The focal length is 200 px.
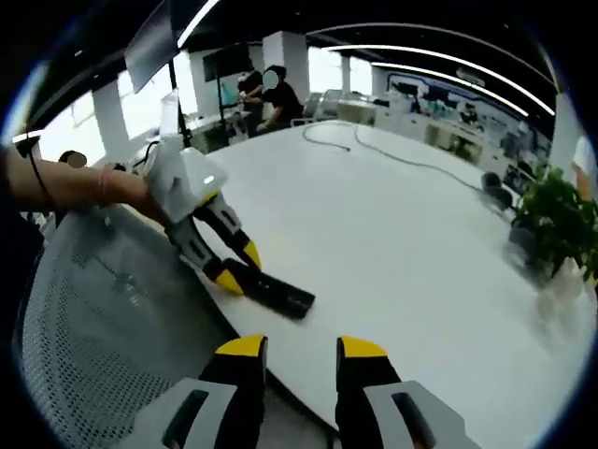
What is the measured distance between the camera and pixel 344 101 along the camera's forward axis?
88.62 inches

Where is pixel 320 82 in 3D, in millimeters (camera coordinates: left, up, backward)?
(-412, 3147, -3017)

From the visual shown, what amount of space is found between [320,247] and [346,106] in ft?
8.94

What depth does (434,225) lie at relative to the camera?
0.35 meters

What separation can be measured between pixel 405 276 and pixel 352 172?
353mm

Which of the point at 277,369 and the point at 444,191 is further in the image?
the point at 444,191

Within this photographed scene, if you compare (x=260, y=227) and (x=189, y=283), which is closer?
(x=189, y=283)

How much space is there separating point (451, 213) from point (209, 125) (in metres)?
2.16

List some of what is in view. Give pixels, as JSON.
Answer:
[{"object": "plant", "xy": [561, 220]}]

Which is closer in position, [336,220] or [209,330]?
[209,330]

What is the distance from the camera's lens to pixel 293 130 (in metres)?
0.92

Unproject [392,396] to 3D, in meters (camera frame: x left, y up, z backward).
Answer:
(-0.033, -0.055, -0.047)

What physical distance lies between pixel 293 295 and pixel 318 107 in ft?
7.79

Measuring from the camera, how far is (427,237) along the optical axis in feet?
1.08

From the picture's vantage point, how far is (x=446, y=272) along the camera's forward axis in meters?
0.27

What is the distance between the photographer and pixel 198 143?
203.9 centimetres

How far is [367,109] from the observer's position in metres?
2.11

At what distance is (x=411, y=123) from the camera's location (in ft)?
5.72
